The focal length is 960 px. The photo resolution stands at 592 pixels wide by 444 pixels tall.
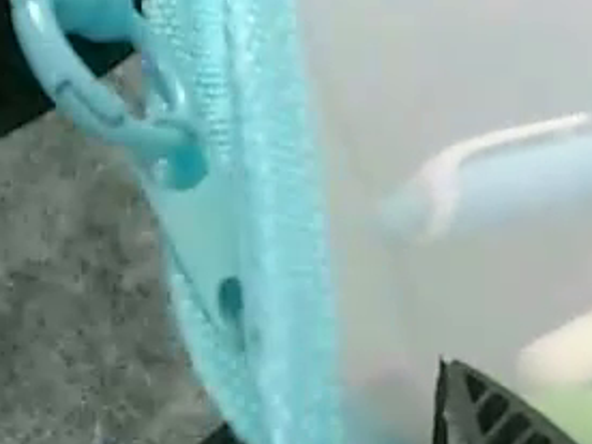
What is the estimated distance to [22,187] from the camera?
8.73 inches

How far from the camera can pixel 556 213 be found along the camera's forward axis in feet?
0.711

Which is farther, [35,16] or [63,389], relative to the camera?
[63,389]

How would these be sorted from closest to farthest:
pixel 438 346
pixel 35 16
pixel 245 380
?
pixel 245 380 < pixel 35 16 < pixel 438 346

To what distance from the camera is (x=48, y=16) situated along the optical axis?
138 mm

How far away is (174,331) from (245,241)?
0.332 feet

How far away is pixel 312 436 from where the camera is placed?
0.366ft

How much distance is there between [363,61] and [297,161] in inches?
3.86

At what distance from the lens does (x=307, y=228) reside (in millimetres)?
121

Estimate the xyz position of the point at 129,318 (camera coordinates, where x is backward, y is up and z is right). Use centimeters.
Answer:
(-21.6, -2.1, -3.5)

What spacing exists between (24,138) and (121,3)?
0.084 meters

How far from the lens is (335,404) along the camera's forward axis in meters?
0.115

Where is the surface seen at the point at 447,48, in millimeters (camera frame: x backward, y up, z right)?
(-223, 41, 35)

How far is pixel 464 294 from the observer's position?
204 mm

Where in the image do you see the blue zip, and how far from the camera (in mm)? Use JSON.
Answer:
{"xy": [245, 58], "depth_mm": 123}

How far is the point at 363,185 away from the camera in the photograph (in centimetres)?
20.5

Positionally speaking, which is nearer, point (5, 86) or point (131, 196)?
point (5, 86)
